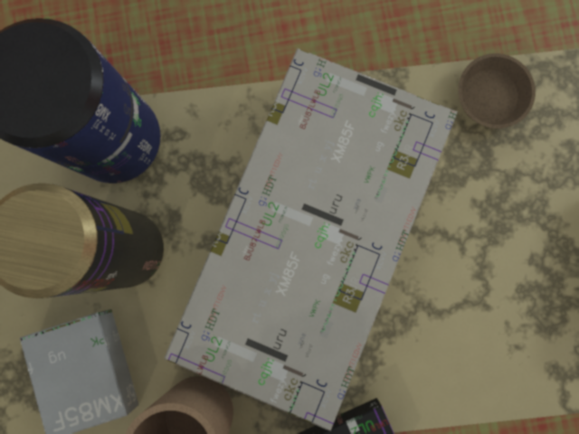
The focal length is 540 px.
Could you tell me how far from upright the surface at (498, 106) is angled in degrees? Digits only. 90
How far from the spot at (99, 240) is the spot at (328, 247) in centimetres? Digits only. 13.0
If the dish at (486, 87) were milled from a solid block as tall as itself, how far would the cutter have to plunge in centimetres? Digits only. 1.2
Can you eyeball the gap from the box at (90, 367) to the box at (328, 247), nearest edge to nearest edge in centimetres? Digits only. 4.1
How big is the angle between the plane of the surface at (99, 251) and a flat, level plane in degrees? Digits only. 90
